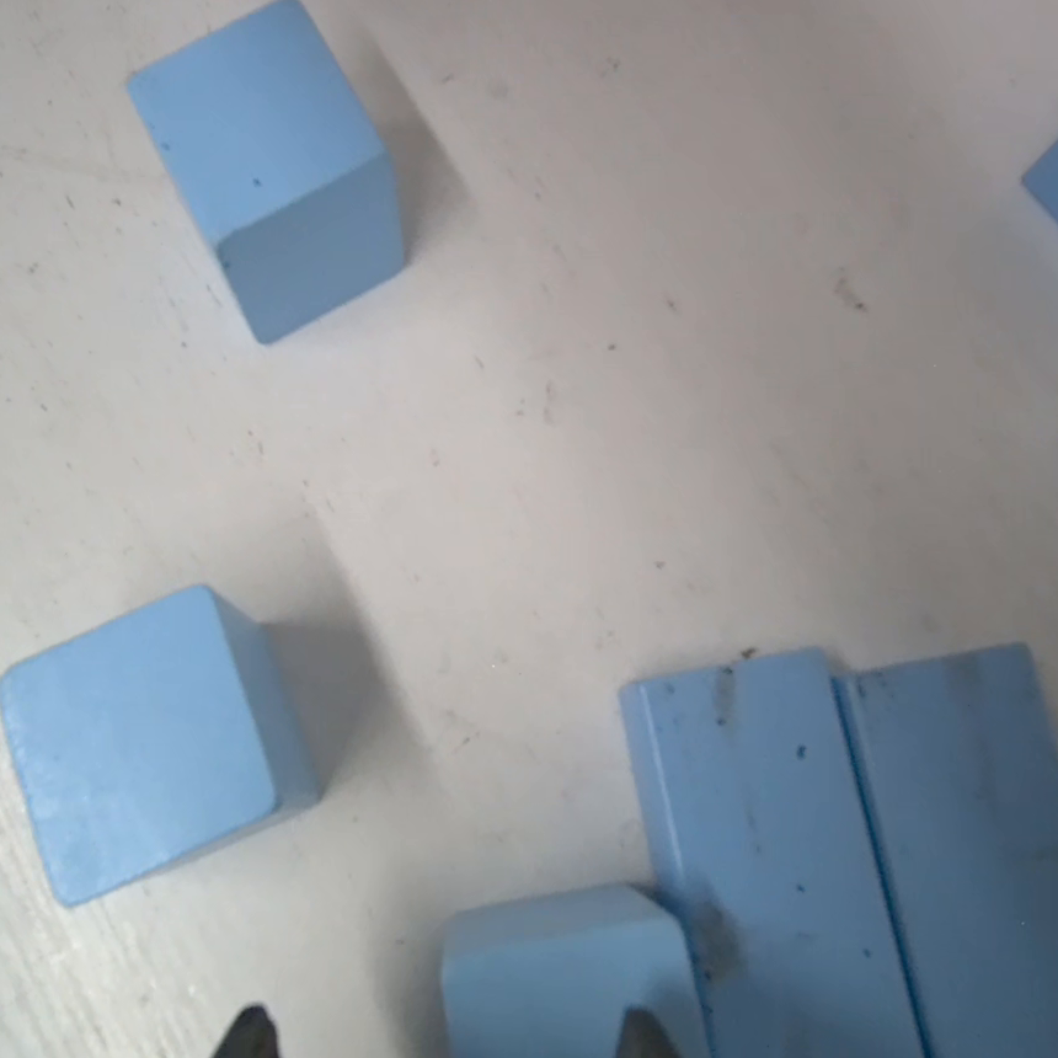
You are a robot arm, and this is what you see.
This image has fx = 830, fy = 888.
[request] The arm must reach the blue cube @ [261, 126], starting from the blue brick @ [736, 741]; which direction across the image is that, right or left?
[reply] left
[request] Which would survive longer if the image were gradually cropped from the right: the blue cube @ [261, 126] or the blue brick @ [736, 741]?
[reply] the blue cube
